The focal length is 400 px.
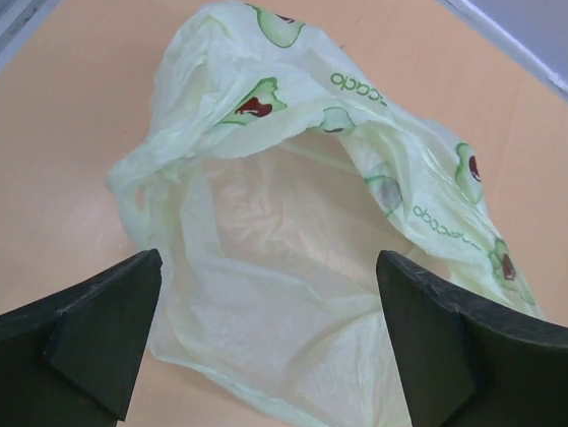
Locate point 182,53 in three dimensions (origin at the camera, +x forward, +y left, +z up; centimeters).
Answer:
(22.8, 5.8, 9.2)

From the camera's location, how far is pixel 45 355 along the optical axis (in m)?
0.079

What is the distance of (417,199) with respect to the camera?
32.2cm

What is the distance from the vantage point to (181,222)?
0.347 meters

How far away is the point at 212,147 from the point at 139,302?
104mm

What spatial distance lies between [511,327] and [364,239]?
33.9 cm

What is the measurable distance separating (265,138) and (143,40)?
22.5 cm

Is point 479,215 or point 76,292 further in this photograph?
point 479,215

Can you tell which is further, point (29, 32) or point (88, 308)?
point (29, 32)

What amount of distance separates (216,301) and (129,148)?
0.155 meters

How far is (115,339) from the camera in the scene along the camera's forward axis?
0.363 feet

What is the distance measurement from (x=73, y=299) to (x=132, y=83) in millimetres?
315

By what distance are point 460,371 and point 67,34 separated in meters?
0.408

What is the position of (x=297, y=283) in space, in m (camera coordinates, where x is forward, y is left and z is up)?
(0.376, -0.012, -0.066)

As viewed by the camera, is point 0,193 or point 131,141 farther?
point 131,141

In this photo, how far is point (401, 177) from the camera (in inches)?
12.43

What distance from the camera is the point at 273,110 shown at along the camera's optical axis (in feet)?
0.727

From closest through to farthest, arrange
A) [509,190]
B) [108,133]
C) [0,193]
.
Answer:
1. [0,193]
2. [108,133]
3. [509,190]

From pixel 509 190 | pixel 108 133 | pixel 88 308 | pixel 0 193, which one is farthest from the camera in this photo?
pixel 509 190

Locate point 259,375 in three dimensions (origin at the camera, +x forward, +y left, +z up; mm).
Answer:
(347, 21, -142)

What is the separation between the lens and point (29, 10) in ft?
1.174

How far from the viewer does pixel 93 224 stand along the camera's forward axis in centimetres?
32.9

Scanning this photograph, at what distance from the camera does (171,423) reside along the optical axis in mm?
316
